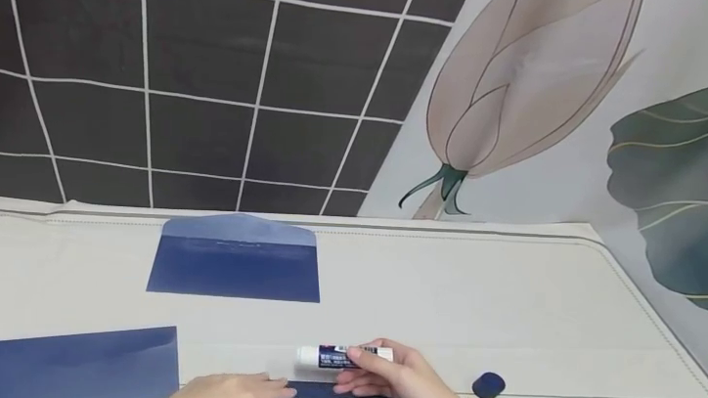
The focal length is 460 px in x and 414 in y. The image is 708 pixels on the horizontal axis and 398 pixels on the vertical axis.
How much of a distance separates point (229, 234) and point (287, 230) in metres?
0.084

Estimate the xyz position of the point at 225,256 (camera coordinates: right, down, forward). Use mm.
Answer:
(-170, 84, 593)

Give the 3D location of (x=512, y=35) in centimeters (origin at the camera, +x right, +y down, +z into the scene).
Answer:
(16.0, -18.8, 55.8)

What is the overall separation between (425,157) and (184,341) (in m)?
0.414

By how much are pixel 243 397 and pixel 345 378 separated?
122mm

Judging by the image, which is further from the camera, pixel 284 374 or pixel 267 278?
pixel 267 278

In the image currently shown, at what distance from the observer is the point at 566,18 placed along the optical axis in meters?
0.535

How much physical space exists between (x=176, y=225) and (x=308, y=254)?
19.2 centimetres

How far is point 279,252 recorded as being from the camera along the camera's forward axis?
24.42 inches

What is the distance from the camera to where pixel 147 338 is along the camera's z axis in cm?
46.3

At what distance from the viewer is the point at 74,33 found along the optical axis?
1.440 feet

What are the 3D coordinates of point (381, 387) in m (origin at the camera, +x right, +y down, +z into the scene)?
(0.030, 0.212, 0.461)

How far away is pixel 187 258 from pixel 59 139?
0.229m

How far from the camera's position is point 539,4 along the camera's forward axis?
534 mm

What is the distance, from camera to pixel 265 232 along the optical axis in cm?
64.5

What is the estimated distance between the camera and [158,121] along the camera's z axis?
0.534 m

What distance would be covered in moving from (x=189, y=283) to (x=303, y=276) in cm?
15.0

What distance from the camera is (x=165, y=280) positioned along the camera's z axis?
539 mm

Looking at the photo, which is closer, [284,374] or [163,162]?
[284,374]

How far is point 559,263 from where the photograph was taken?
2.350 feet
